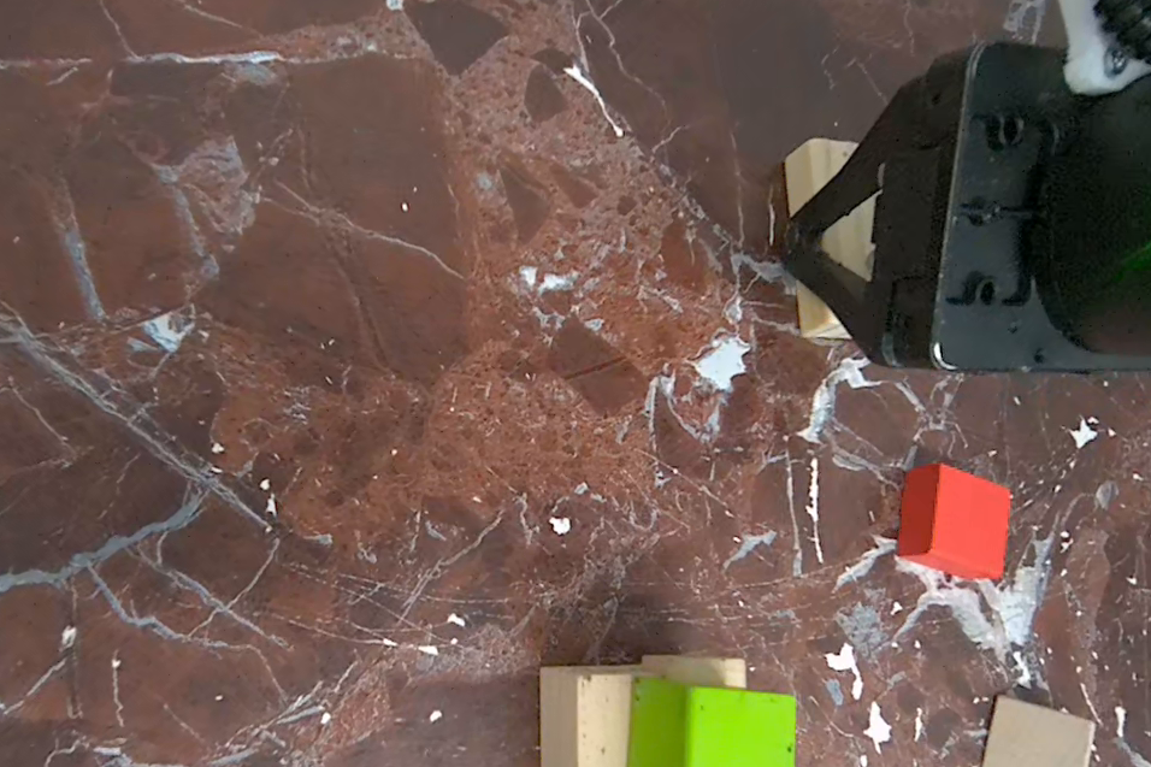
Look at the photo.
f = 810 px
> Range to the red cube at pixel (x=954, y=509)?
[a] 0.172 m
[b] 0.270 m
[b] 0.270 m
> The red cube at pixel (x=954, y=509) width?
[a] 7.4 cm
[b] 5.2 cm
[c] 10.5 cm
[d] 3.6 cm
[d] 3.6 cm
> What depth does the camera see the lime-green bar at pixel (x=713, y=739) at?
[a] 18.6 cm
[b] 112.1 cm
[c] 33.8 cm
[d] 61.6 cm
[a] 18.6 cm
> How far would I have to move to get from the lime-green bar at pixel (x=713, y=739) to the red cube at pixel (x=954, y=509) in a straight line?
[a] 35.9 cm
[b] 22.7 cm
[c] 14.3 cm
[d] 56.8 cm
[c] 14.3 cm
